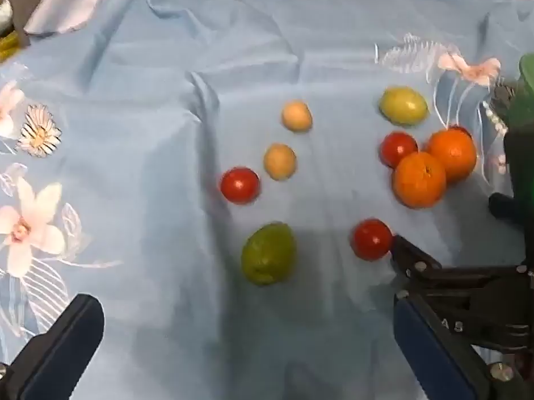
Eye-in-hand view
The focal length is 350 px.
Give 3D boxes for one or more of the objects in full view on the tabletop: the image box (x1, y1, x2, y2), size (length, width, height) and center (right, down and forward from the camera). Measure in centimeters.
green fruit: [241, 222, 297, 286], [4.1, 3.0, 2.4], [0.2, 3.6, 21.7] cm
red cherry tomato: [220, 167, 260, 204], [2.5, 2.0, 1.9], [-2.0, -0.7, 25.3] cm
small yellow fruit: [263, 144, 297, 180], [2.2, 2.1, 2.0], [1.0, -2.6, 26.8] cm

